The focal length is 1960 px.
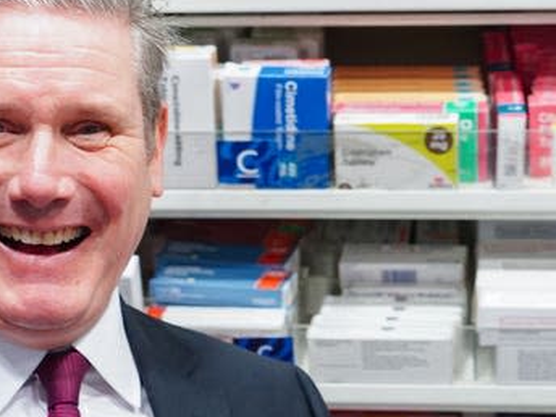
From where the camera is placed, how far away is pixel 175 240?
3.54 m

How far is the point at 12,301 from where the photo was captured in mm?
1994

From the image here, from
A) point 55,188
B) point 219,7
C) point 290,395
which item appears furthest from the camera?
point 219,7

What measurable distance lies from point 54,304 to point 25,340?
8cm

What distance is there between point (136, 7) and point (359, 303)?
1.42 meters

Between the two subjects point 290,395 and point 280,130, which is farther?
point 280,130

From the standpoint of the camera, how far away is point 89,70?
6.58ft

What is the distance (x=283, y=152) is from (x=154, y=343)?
1039 mm

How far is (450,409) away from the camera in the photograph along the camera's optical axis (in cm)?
341

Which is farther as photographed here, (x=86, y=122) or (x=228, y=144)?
(x=228, y=144)

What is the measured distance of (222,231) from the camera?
11.6 ft

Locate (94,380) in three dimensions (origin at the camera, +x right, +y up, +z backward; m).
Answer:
(-0.20, -0.19, -2.15)

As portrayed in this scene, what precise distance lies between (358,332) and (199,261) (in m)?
0.32

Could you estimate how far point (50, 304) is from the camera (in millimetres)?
2000

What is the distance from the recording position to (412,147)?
3.24 meters

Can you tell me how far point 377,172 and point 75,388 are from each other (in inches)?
49.9

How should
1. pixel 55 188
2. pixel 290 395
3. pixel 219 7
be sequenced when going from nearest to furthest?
1. pixel 55 188
2. pixel 290 395
3. pixel 219 7

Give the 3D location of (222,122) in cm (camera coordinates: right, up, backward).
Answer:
(-9, 14, -325)

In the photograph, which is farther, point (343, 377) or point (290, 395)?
point (343, 377)

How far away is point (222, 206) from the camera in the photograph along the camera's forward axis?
10.8ft

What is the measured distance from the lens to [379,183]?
10.7 feet

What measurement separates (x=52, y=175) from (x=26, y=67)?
0.37 feet

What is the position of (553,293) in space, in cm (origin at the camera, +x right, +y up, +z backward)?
(46, -14, -332)
